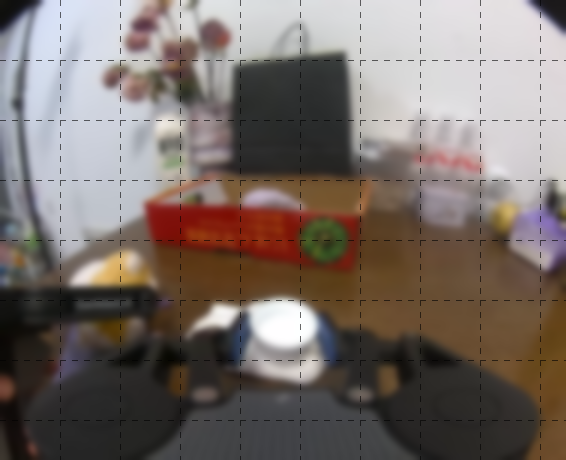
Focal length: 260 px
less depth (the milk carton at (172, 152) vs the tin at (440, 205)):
tin
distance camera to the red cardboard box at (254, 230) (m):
0.323
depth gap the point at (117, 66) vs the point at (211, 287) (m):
0.150
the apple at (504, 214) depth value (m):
0.359
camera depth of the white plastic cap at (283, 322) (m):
0.133
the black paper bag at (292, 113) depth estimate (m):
0.471
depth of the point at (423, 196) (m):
0.443
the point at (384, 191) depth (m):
0.483
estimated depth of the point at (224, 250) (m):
0.367
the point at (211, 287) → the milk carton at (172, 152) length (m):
0.408
